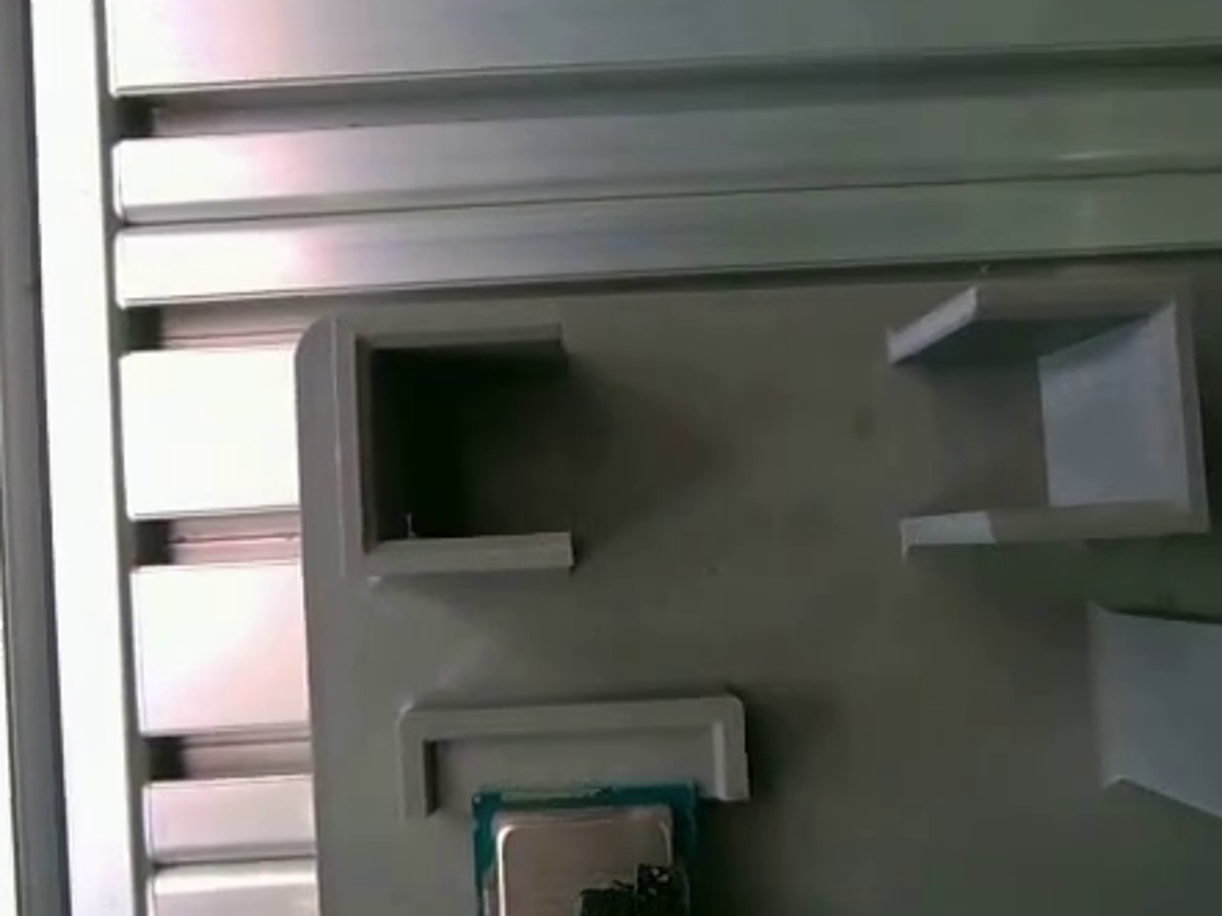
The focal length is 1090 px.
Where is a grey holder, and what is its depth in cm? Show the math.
Position in the image: (1104, 349)
Edges: (1038, 284), (1055, 540)
Size in the image = √((1055 − 1038)² + (540 − 284)²) = 257 px
True size ≈ 3.8 cm
Depth = focal length × true size / size in the image = 1090 × 3.8 / 257 = 16.1 cm
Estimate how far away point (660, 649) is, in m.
0.196
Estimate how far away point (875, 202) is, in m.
0.206
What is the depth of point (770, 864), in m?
0.195
